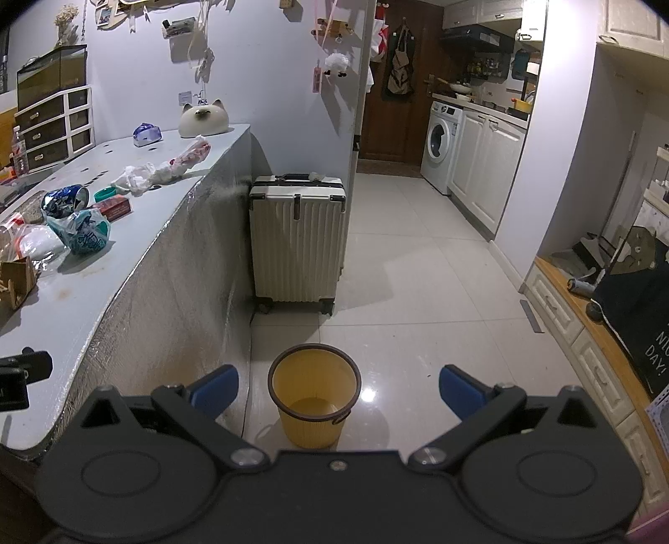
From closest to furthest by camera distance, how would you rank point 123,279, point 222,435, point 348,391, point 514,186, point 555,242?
1. point 222,435
2. point 123,279
3. point 348,391
4. point 555,242
5. point 514,186

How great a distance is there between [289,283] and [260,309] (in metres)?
0.19

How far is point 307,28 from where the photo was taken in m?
0.81

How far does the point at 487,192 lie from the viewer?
1.95 metres

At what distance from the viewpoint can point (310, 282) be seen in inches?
49.24

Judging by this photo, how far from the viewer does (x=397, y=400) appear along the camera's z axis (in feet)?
3.43

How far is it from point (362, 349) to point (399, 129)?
2.63 meters

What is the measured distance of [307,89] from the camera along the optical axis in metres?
0.97

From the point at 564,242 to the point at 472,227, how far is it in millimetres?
872

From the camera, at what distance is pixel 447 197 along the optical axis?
2625 millimetres

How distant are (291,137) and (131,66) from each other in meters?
0.77

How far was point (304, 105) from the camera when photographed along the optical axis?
1.01m

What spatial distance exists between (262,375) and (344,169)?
85.5cm

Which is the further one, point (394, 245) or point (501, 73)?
point (501, 73)

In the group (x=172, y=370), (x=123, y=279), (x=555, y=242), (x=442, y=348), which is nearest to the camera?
(x=123, y=279)

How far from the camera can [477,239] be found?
2.05m

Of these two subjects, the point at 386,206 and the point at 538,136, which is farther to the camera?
the point at 386,206

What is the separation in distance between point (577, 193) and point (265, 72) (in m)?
1.55

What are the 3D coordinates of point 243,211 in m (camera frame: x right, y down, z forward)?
(-0.336, -0.273, 1.006)

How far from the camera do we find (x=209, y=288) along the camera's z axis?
24.61 inches

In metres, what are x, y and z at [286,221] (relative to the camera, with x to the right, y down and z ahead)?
(-0.194, -0.242, 1.068)

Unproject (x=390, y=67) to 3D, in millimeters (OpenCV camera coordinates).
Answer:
(485, -2232, 2500)

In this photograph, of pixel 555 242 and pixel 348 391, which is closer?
pixel 348 391
